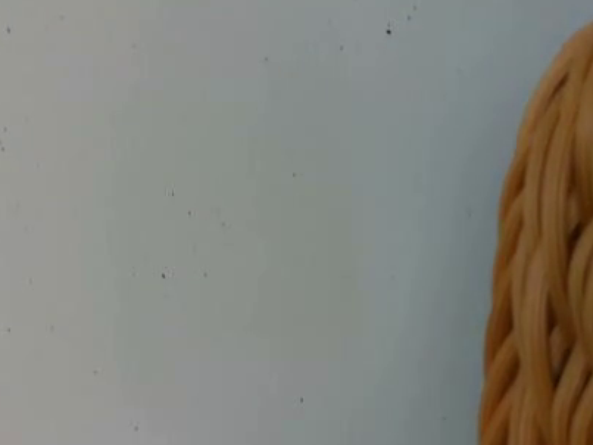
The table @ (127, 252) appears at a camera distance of two hundred thirty-seven millimetres.
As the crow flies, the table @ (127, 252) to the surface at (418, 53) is one hundred eleven millimetres.
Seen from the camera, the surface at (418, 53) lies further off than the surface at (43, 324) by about fifty-six millimetres.
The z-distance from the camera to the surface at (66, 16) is two hundred twenty-five millimetres.
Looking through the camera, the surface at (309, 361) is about two hundred sixty-eight millimetres away.
